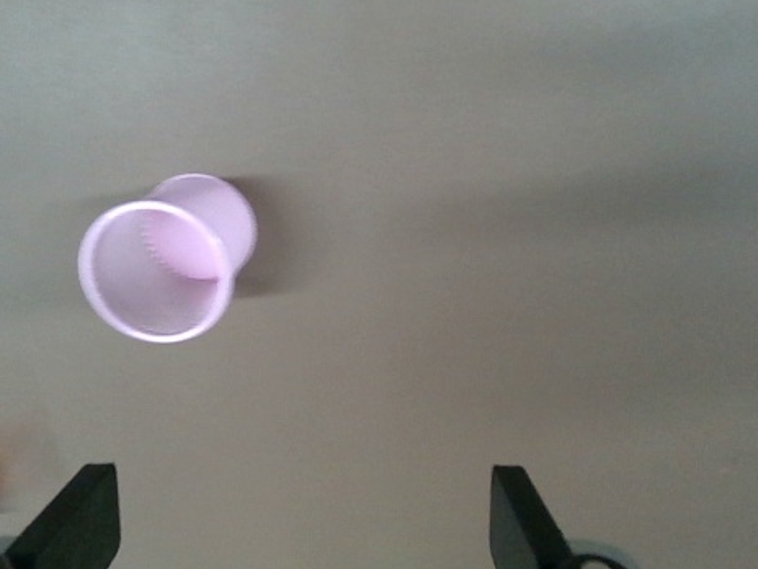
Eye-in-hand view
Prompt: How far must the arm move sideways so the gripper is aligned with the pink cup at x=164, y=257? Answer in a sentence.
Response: The horizontal offset in the image from the tool tip to the pink cup at x=164, y=257 is 0.122 meters left.

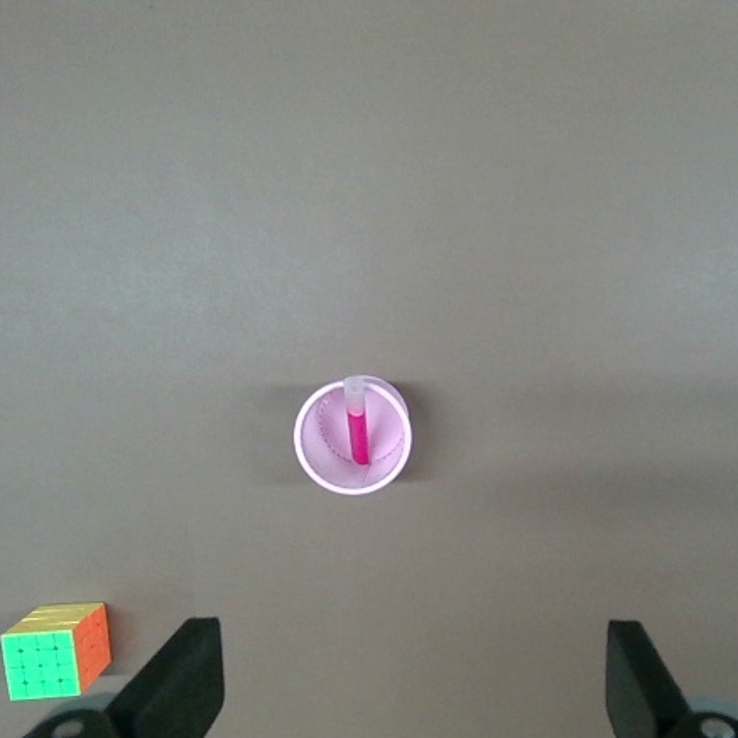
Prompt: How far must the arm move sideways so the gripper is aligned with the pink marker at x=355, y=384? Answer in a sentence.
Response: The horizontal offset in the image from the tool tip to the pink marker at x=355, y=384 is 0.065 meters left.

